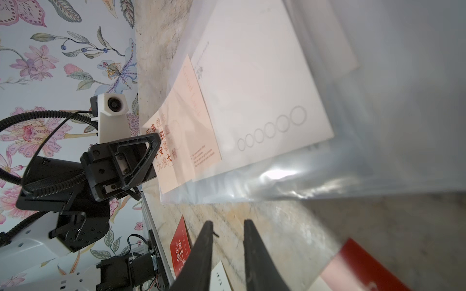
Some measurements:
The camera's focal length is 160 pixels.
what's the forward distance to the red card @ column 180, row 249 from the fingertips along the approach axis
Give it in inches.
About 4.6 in
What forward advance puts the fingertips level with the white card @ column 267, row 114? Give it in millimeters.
About 27 mm
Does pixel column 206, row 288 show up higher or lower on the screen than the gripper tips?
Lower
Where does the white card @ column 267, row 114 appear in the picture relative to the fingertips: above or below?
Above
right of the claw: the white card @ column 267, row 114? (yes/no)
Yes
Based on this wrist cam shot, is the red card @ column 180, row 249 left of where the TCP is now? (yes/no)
Yes
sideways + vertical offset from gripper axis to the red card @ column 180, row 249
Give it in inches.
Left 3.4 in / down 8.2 in
